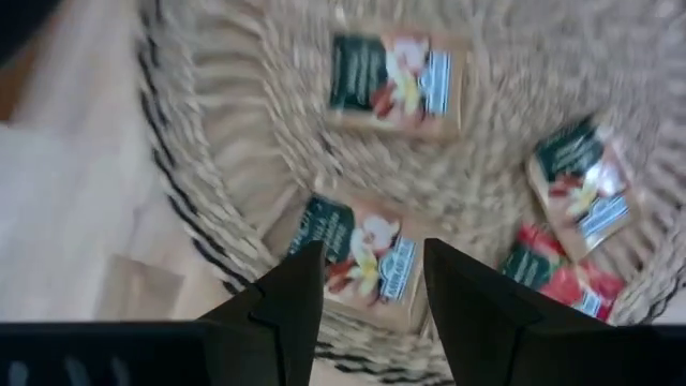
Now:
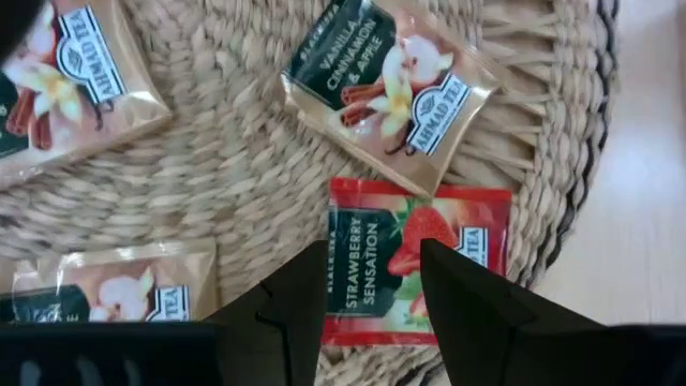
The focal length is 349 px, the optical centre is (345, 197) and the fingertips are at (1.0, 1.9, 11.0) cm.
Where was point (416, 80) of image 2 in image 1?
[601, 189]
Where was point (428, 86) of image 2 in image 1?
[606, 196]
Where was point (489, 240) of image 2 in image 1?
[599, 308]
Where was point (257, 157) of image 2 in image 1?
[487, 185]
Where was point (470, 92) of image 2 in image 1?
[625, 213]
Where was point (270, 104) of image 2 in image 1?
[509, 158]
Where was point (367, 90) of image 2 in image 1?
[572, 180]
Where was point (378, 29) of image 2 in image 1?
[594, 148]
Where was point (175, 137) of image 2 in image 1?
[450, 150]
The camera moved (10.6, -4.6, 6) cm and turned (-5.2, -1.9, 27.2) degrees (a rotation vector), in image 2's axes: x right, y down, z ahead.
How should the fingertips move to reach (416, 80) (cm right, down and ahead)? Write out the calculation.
In image 1: (601, 189)
Lens distortion: small
Corrected for the turn = (601, 189) rotated by (5.2, 1.9, -27.2) degrees = (583, 33)
Shift in x = 583 - 416 = 167 px
Pixels from centre = 583 - 345 = 238 px
Depth = (focal length * move right - pixels from centre * move ahead) / shift = (349 * 10.6 - 238 * 6) / 167 = (3699.4 - 1428) / 167 = 2271.4 / 167 = 13.6 cm
Right of the camera = (x - centre x) * depth / focal length = (416 - 345) * 13.6 / 349 = 2.8 cm
Down from the camera = (y - centre y) * depth / focal length = (80 - 197) * 13.6 / 349 = -4.6 cm
Offset = (right, down, depth) - fingertips = (2.8, -4.6, 13.6) - (1.0, 1.9, 11.0) = (1.8, -6.5, 2.6) cm
Would the fingertips close on that exact spot? no
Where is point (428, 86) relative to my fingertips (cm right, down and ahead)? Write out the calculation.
In image 1: (606, 196)
Lens distortion: small
Corrected for the turn = (606, 196) rotated by (5.2, 1.9, -27.2) degrees = (591, 37)
Shift in x = 591 - 428 = 163 px
Pixels from centre = 591 - 345 = 246 px
Depth = (focal length * move right - pixels from centre * move ahead) / shift = (349 * 10.6 - 246 * 6) / 163 = (3699.4 - 1476) / 163 = 2223.4 / 163 = 13.6 cm
Right of the camera = (x - centre x) * depth / focal length = (428 - 345) * 13.6 / 349 = 3.2 cm
Down from the camera = (y - centre y) * depth / focal length = (86 - 197) * 13.6 / 349 = -4.3 cm
Offset = (right, down, depth) - fingertips = (3.2, -4.3, 13.6) - (1.0, 1.9, 11.0) = (2.2, -6.2, 2.6) cm
Would the fingertips close on that exact spot? no
